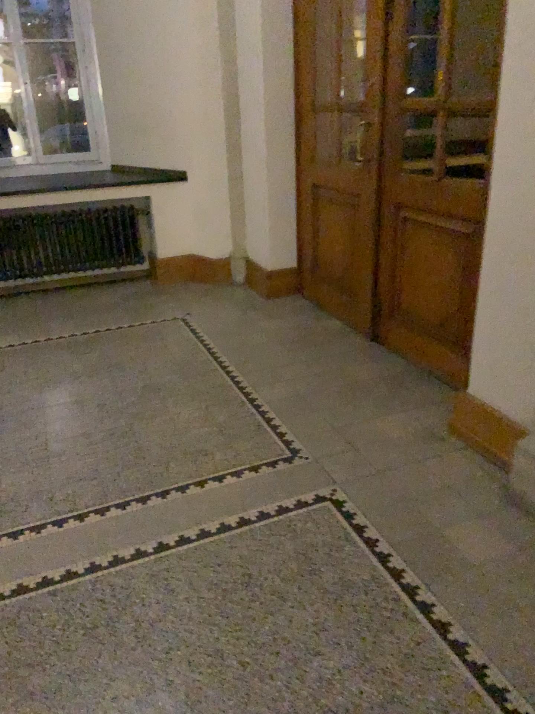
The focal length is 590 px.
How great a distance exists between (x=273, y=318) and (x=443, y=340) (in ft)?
4.87

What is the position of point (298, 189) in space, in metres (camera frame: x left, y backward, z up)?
(-0.24, -4.50, 1.21)

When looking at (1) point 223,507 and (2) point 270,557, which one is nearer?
(2) point 270,557

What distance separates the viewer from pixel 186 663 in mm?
1701

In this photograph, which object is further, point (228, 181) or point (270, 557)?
point (228, 181)

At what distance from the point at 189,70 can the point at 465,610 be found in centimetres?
431

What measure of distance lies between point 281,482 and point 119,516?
0.66 m

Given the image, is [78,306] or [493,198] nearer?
[493,198]

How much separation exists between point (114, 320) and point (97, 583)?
2697 millimetres

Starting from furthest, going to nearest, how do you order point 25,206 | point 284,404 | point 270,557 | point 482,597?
point 25,206 → point 284,404 → point 270,557 → point 482,597

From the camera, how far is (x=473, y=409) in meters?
2.59

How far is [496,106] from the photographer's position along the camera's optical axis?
2193 millimetres

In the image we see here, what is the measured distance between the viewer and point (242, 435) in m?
2.85

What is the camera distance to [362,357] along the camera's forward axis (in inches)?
143

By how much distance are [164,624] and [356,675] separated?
599mm

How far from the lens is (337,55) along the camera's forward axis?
14.0ft

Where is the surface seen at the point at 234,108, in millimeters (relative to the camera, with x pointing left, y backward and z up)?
(254, -4680, 1893)

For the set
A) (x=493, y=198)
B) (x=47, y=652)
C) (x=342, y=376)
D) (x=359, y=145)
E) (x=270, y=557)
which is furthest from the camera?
(x=359, y=145)

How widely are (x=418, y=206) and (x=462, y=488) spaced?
5.16ft

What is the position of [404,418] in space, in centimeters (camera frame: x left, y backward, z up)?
(-68, -292, -34)

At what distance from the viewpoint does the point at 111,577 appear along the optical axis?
6.63ft

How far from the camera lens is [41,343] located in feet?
13.3

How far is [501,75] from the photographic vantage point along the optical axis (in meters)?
2.17
